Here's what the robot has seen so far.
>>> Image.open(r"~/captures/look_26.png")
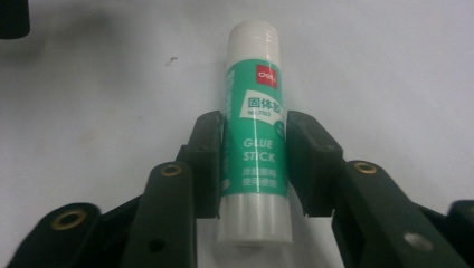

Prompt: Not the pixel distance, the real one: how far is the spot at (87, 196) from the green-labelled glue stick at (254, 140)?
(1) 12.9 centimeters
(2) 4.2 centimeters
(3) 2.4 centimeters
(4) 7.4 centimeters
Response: 4

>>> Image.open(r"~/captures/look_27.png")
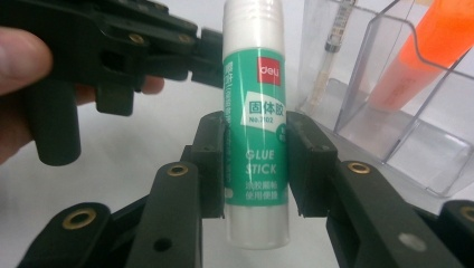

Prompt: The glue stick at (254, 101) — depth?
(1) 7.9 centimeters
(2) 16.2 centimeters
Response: 1

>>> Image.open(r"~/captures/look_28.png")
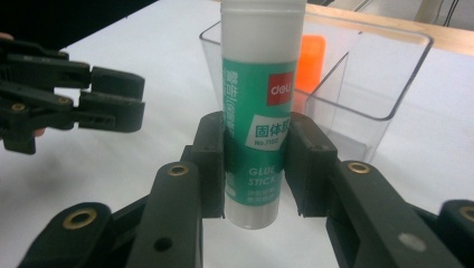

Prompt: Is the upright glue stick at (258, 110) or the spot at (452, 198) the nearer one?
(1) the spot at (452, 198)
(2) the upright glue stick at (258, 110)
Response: 2

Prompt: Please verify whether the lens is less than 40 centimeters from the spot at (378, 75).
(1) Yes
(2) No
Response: 1

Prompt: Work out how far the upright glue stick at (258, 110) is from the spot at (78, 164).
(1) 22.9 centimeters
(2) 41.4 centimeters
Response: 1

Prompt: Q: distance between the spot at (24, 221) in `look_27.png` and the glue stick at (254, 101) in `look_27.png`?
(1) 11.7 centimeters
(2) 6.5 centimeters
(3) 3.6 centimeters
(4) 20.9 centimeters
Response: 4

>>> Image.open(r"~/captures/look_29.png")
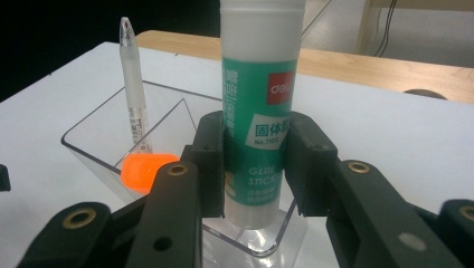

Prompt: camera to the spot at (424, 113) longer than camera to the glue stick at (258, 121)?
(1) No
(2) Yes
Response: 2

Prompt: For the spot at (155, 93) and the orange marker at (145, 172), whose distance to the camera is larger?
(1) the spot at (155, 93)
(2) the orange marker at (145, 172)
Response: 1

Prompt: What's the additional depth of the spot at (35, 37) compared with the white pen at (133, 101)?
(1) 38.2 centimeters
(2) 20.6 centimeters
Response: 1

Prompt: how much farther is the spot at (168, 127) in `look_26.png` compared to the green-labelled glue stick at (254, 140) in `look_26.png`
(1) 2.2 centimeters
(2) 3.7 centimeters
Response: 2

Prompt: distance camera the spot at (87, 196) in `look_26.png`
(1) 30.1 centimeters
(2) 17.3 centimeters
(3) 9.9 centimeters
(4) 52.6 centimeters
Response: 3

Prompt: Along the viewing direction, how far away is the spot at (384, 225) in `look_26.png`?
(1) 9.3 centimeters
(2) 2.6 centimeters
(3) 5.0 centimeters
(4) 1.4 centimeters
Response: 3

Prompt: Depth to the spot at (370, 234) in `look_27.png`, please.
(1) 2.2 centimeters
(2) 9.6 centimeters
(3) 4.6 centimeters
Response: 3

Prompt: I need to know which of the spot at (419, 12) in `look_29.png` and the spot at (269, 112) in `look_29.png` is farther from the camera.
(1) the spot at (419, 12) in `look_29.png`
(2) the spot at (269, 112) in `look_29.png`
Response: 1

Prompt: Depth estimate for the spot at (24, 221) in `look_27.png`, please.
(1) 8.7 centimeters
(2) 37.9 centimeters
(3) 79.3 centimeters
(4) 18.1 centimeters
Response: 4

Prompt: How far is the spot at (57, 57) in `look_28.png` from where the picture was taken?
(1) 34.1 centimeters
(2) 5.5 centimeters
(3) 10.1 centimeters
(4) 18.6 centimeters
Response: 4

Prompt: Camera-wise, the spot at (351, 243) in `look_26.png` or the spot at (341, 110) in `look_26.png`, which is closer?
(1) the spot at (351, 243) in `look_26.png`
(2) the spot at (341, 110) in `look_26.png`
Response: 1

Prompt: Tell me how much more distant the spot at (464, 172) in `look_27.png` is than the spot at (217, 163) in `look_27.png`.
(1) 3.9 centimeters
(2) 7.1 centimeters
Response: 2

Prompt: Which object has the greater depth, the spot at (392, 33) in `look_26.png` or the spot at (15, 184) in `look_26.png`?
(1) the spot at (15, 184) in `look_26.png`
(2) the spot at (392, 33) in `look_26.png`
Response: 2

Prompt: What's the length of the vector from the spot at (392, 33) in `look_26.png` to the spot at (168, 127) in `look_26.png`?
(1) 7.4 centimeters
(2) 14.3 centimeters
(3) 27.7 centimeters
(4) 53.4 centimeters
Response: 2

